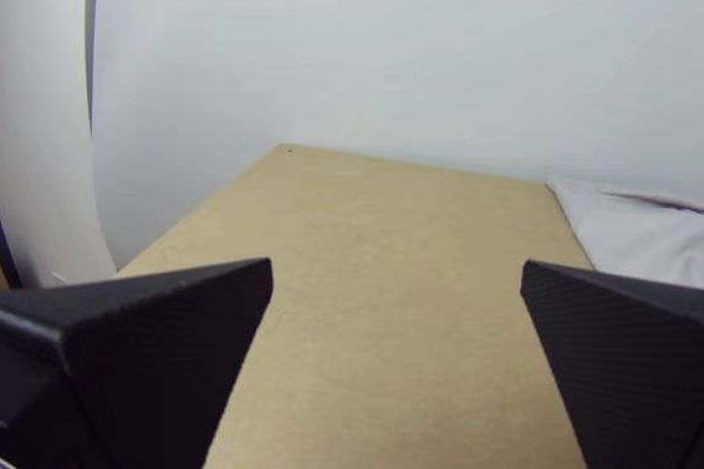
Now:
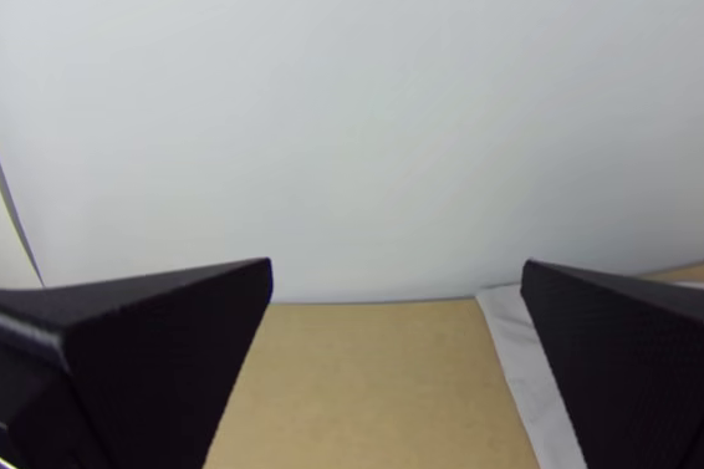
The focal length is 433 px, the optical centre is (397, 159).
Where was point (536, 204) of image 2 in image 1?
[611, 95]
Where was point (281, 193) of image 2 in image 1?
[377, 26]
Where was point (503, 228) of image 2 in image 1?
[577, 112]
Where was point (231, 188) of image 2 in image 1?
[330, 14]
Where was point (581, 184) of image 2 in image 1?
[653, 86]
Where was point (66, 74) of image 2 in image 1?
out of view
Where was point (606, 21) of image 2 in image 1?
out of view
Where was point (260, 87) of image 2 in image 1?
out of view
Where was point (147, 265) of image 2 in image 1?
[214, 93]
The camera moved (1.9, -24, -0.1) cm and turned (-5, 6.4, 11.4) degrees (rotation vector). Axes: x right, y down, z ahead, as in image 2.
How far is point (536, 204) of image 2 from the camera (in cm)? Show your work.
In image 1: (611, 95)
Lens distortion: too large to triangulate
Depth: about 53.7 cm
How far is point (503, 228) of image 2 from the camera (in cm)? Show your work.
In image 1: (577, 112)
Lens distortion: too large to triangulate
Depth: about 54.8 cm
